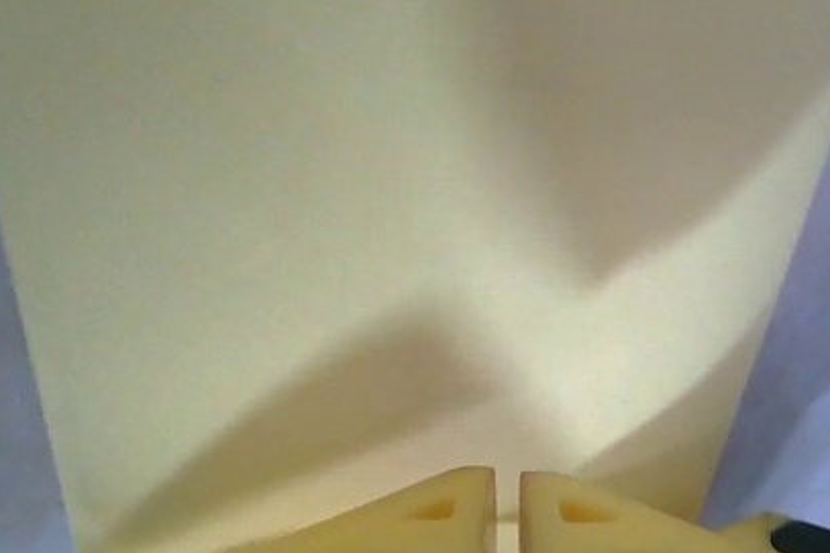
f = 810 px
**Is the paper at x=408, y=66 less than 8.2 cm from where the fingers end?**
Yes.

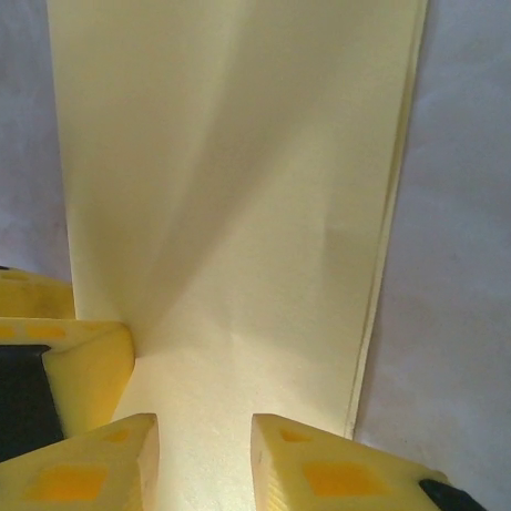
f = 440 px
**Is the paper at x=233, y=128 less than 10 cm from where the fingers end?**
Yes.

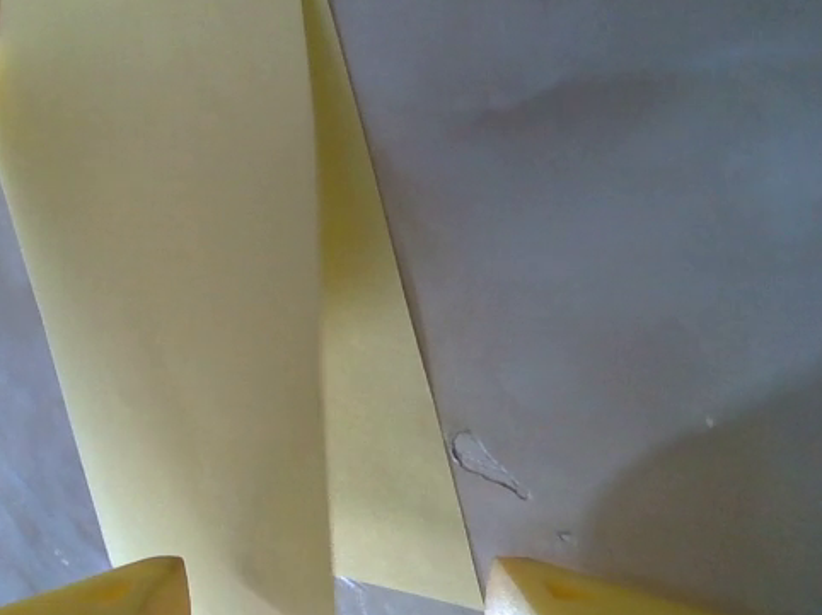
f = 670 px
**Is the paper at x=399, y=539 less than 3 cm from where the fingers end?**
Yes.

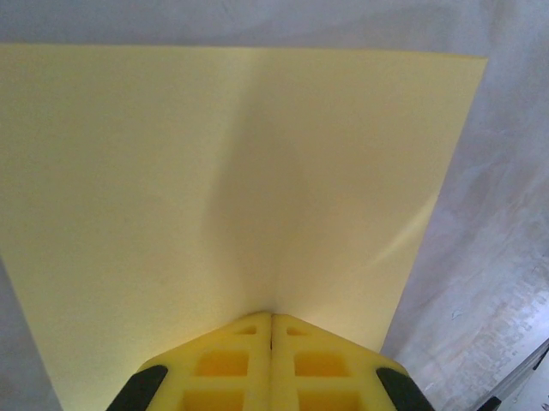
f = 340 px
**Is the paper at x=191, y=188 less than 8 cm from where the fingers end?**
Yes.

